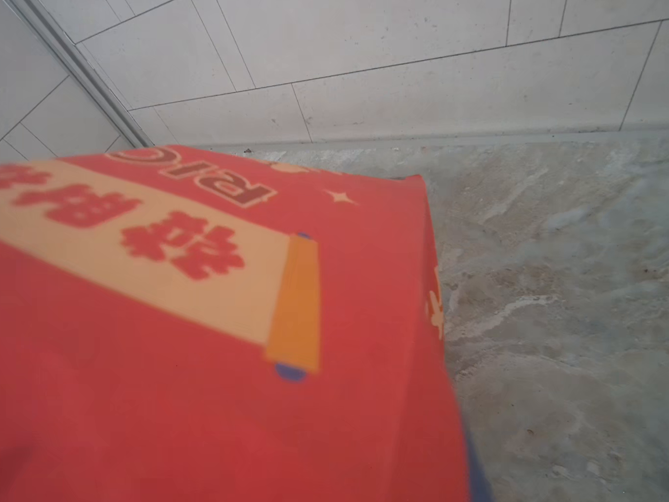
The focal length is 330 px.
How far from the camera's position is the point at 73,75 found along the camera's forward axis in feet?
1.751

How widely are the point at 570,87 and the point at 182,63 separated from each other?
47.3 centimetres

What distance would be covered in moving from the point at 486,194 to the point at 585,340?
0.140 metres

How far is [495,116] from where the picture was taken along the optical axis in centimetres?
38.4

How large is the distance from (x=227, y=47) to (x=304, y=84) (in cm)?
11.5

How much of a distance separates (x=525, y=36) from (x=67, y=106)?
69.3 cm

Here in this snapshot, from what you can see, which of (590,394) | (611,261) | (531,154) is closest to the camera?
(590,394)

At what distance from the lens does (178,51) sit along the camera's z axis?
0.450m

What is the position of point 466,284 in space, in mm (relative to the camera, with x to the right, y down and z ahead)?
(105, 26, 293)

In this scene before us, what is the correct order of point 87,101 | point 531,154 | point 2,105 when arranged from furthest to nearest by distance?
point 87,101 > point 2,105 > point 531,154

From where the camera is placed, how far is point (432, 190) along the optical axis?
1.181ft

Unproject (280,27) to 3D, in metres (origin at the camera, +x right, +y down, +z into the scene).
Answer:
(-0.066, -0.238, 0.374)

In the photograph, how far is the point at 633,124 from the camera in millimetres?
352

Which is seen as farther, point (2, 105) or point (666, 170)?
point (2, 105)

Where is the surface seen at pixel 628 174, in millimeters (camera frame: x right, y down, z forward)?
(232, -58, 309)

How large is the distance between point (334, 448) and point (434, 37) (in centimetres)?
37.9

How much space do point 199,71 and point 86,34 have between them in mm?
216

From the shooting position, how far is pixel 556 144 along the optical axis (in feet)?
1.139

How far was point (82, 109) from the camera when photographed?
55.6 centimetres

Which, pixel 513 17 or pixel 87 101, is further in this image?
pixel 87 101

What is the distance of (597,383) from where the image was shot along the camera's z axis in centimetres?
23.3

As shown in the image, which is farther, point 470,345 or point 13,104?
point 13,104

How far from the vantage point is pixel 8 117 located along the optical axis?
1.531 ft
